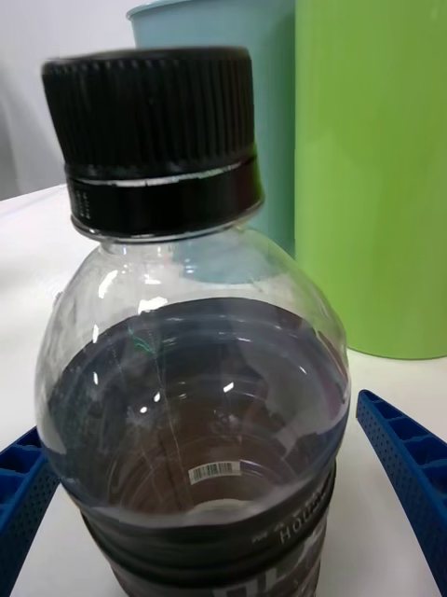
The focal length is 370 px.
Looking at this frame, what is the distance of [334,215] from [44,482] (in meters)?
0.197

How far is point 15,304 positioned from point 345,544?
1.122 ft

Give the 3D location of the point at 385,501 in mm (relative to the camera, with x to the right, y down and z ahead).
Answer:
(79, 95, 172)

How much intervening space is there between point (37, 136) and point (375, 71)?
108.3 centimetres

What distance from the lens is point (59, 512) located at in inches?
7.13

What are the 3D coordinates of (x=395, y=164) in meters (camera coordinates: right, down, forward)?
(0.089, -0.070, 0.185)

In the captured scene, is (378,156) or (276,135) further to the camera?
(276,135)

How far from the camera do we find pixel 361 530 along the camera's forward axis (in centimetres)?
16.3

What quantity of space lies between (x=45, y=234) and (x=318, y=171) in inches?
16.71

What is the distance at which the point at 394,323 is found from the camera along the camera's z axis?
9.21 inches

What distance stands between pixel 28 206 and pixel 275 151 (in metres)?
0.519

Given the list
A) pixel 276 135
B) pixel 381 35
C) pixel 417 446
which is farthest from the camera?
pixel 276 135

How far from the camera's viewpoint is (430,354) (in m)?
0.242

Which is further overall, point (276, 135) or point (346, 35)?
point (276, 135)

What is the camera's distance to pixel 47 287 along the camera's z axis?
38.1 centimetres

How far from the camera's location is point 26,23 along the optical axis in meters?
0.773

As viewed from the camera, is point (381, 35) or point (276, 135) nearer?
point (381, 35)

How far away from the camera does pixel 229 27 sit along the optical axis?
241 millimetres

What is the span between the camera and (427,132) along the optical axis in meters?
0.171

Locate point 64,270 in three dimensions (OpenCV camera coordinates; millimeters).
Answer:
(-174, -34, 410)

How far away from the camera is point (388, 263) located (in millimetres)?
214

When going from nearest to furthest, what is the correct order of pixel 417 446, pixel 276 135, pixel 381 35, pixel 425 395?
1. pixel 417 446
2. pixel 381 35
3. pixel 425 395
4. pixel 276 135

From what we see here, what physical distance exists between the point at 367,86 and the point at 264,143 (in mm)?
116
